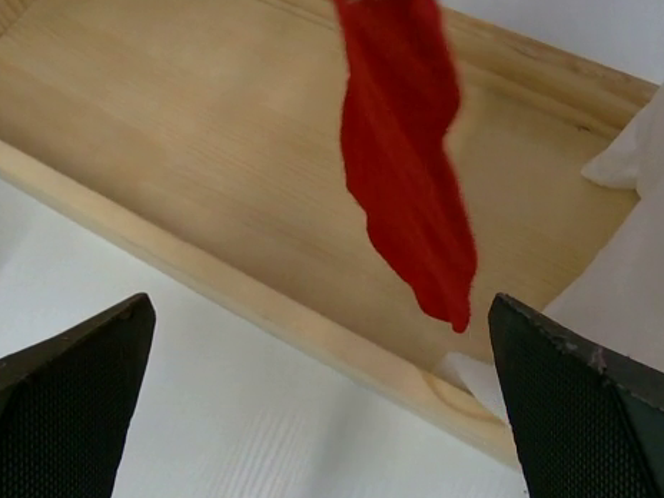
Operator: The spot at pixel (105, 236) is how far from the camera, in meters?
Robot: 0.365 meters.
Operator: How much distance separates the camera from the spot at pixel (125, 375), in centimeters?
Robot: 13.0 centimeters.
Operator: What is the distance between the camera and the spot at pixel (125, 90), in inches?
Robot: 16.3 inches.
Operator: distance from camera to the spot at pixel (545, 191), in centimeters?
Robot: 36.4 centimeters.
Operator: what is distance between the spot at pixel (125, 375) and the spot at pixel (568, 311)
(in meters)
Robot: 0.260 meters.
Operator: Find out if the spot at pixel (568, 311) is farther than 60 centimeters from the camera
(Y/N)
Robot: N.
